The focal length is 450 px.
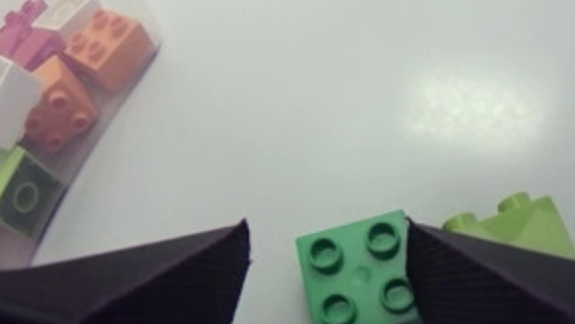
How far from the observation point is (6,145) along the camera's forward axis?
14.1 cm

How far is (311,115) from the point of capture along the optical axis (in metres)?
0.17

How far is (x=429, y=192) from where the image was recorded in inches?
5.55

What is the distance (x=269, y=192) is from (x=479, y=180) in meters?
0.07

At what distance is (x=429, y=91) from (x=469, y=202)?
4.6 cm

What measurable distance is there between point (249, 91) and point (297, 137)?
0.03 meters

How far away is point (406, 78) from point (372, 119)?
0.073 ft

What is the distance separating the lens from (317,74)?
0.18 m

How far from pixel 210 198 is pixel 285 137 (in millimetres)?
36

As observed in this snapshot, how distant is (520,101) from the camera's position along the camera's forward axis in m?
0.15

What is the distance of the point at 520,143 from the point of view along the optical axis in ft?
0.46

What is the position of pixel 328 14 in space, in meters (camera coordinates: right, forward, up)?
(0.018, 0.192, 0.066)

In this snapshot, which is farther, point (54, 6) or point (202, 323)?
point (54, 6)

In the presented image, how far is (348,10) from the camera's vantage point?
18.9 cm

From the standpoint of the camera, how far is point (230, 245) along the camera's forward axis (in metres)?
0.10

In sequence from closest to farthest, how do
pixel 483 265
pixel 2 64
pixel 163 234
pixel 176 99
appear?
pixel 483 265, pixel 2 64, pixel 163 234, pixel 176 99

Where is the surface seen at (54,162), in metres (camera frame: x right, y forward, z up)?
(-0.096, 0.167, -0.002)

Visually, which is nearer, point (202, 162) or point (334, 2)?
point (202, 162)

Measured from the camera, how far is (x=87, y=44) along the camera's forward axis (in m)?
0.17

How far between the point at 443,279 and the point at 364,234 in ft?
0.11

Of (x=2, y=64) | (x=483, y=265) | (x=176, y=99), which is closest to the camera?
(x=483, y=265)

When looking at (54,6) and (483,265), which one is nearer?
(483,265)

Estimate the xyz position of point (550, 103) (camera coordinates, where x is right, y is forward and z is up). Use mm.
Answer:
(95, 142, 20)
